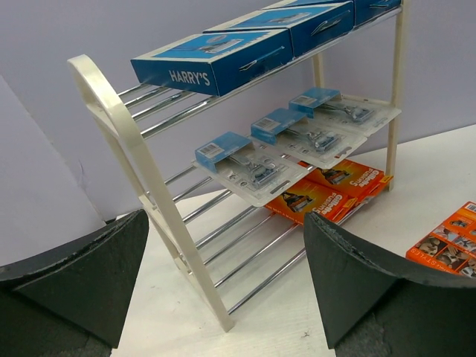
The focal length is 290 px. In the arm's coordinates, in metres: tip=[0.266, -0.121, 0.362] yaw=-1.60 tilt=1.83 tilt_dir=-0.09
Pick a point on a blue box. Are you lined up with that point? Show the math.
Blue box: at (209, 63)
Spot straight below the gripper: below the picture
Gap right in the picture ~ -0.016 m
Gap up in the picture ~ 0.171 m
Picture right, in the arm's axes = (cos(yaw), sin(yaw)) = (cos(-1.60), sin(-1.60)) = (-0.029, -1.000)
Picture up, in the arm's axes = (-sin(yaw), cos(yaw)) = (1.000, -0.029)
Move = gap right * picture right + gap up * picture up = -0.016 * (-0.029, -1.000) + 0.171 * (1.000, -0.029) = (0.171, 0.011) m
New position = tip + move = (0.266, -0.121) + (0.171, 0.011) = (0.437, -0.110) m
Length of the move = sqrt(0.171**2 + 0.011**2) = 0.171 m
Lined up (within 0.02 m)? 0.171 >= 0.02, so no
